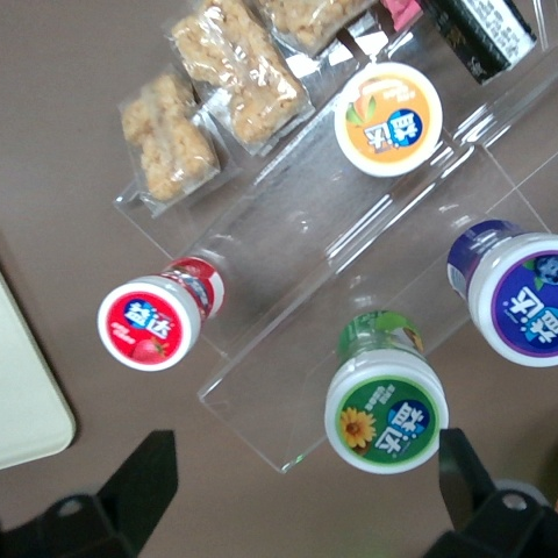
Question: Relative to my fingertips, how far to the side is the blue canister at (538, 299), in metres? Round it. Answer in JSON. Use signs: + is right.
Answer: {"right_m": 0.09}

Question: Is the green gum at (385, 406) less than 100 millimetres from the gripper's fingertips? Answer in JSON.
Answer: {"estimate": true}

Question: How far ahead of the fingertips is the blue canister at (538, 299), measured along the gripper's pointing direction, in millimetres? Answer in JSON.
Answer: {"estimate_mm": 31}

